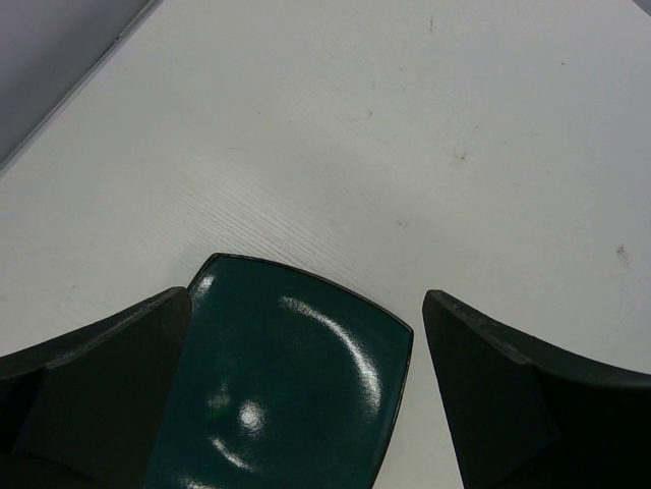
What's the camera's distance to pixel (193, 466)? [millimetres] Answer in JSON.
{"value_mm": 270}
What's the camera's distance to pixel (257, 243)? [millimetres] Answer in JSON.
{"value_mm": 318}
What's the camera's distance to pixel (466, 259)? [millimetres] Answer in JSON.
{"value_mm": 354}
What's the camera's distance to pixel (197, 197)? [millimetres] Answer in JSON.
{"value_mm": 313}
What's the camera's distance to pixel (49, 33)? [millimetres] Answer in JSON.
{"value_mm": 296}
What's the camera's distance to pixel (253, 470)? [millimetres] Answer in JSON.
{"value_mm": 279}
